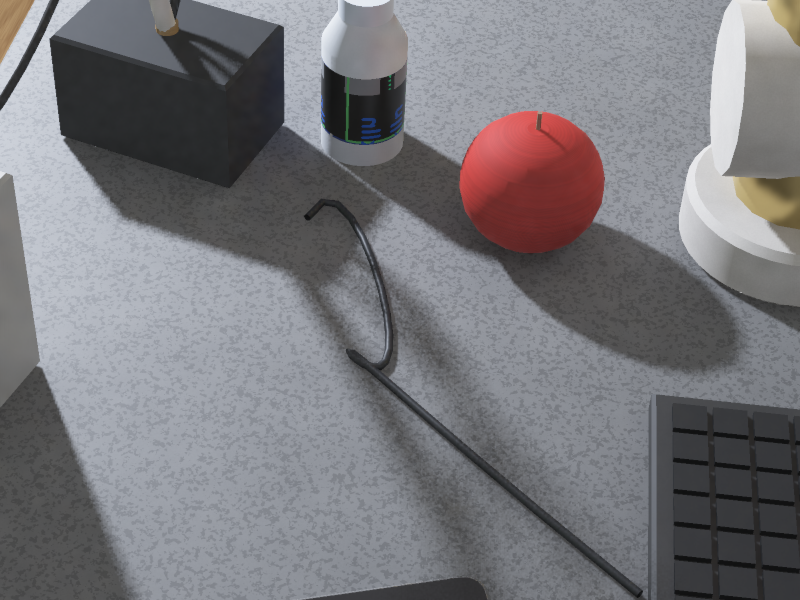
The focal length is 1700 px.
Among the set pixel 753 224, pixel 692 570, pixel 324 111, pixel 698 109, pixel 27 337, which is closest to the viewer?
pixel 692 570

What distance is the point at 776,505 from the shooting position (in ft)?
2.49

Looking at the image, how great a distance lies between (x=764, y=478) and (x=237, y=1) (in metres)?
0.48

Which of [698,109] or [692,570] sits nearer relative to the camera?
[692,570]

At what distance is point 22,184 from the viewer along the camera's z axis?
36.58 inches

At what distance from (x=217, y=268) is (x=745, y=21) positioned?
11.62 inches

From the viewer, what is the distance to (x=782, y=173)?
845 millimetres

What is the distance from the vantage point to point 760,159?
832mm

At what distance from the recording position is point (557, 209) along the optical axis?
85.9 centimetres

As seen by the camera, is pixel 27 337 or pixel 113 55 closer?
pixel 27 337

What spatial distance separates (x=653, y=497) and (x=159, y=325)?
0.861ft

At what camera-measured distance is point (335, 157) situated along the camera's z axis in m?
0.95

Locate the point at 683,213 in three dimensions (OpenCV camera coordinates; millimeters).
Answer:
(152, -46, 906)

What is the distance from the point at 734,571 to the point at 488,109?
364 millimetres

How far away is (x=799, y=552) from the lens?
742 millimetres

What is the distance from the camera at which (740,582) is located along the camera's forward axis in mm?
725

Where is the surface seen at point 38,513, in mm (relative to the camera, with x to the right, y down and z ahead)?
(-162, 96, 760)
